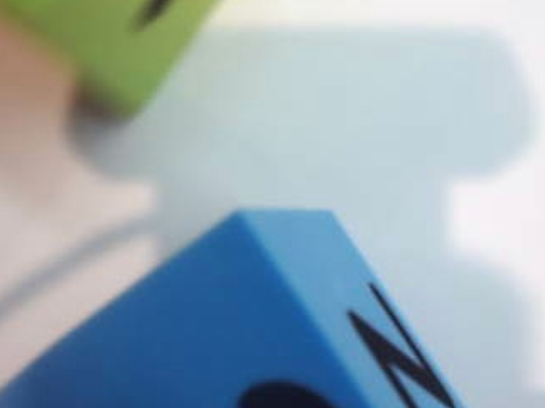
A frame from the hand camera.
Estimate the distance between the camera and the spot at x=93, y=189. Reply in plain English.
The depth of the spot at x=93, y=189 is 14.5 centimetres.
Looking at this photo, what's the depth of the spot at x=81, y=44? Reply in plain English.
The spot at x=81, y=44 lies at roughly 11.0 centimetres from the camera.
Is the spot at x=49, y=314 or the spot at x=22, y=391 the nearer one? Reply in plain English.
Depth-wise, of the spot at x=49, y=314 and the spot at x=22, y=391, the nearer is the spot at x=22, y=391.
